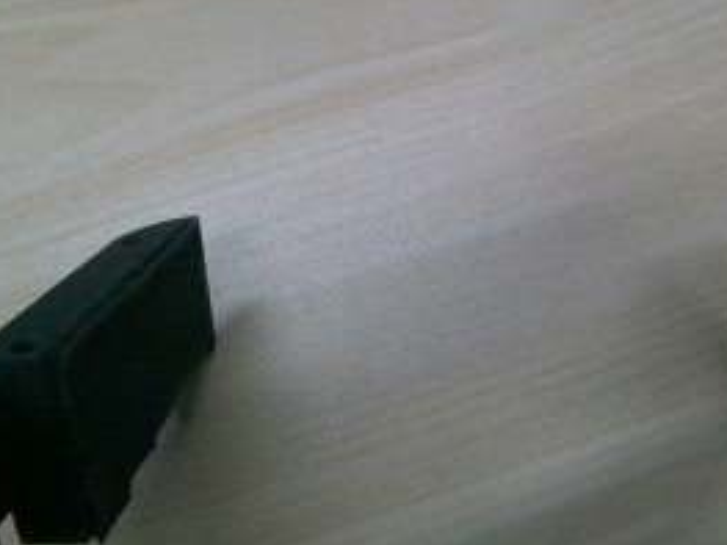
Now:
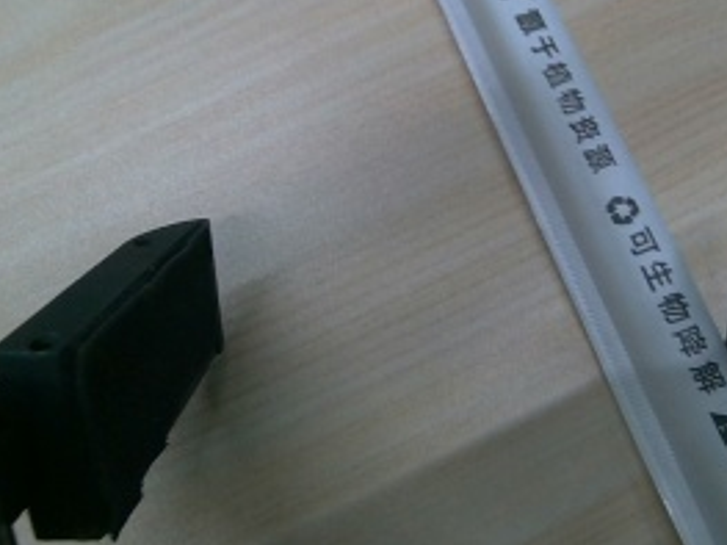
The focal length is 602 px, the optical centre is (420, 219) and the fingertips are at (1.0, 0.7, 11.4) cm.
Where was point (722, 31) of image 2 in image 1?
out of view
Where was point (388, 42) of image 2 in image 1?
out of view
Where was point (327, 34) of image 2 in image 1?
out of view
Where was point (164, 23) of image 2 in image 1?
[647, 23]
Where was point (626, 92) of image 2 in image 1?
out of view
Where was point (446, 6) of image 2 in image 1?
out of view
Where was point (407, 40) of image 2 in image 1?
out of view
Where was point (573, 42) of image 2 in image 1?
out of view
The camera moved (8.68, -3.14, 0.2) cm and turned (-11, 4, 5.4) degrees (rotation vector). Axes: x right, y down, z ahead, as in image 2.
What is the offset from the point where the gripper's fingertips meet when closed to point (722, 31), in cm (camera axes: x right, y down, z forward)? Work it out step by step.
In image 1: out of view, so can't triangulate
Depth by eye ≈ 12.4 cm
Right of the camera = (x − centre x) × depth ÷ focal length = (722 − 420) × 12.4 ÷ 602 = 6.2 cm
Down from the camera = (y − centre y) × depth ÷ focal length = (31 − 219) × 12.4 ÷ 602 = -3.9 cm
Offset = (right, down, depth) − fingertips = (6.2, -3.9, 12.4) − (1.0, 0.7, 11.4) = (5.2, -4.6, 1.0) cm
Is that point where the fingertips would close? no
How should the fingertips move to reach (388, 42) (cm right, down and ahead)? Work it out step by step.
In image 1: out of view, so can't triangulate
Depth by eye ≈ 12.1 cm
Right of the camera = (x − centre x) × depth ÷ focal length = (388 − 420) × 12.1 ÷ 602 = -0.6 cm
Down from the camera = (y − centre y) × depth ÷ focal length = (42 − 219) × 12.1 ÷ 602 = -3.6 cm
Offset = (right, down, depth) − fingertips = (-0.6, -3.6, 12.1) − (1.0, 0.7, 11.4) = (-1.6, -4.3, 0.7) cm
Is that point where the fingertips would close? no
